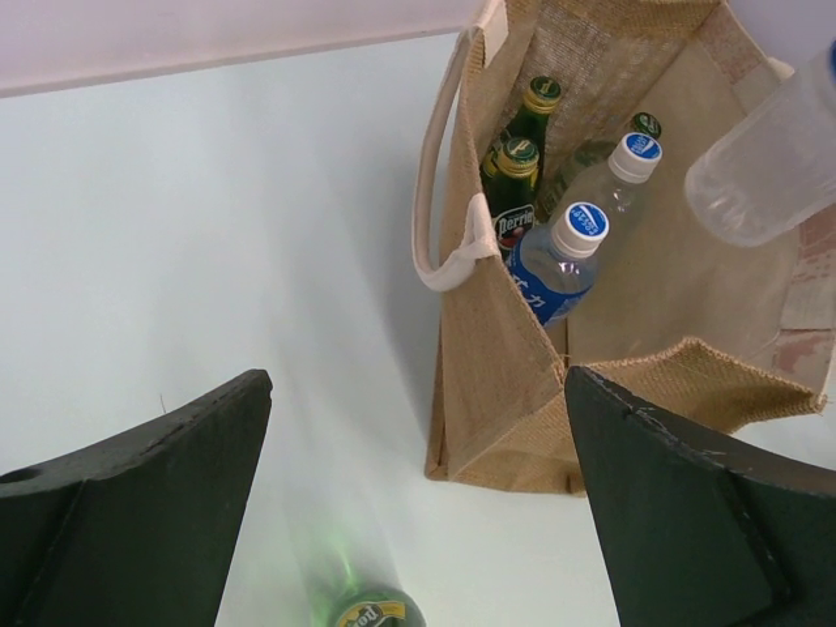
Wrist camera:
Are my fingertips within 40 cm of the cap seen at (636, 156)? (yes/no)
Yes.
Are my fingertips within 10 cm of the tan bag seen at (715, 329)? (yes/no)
No.
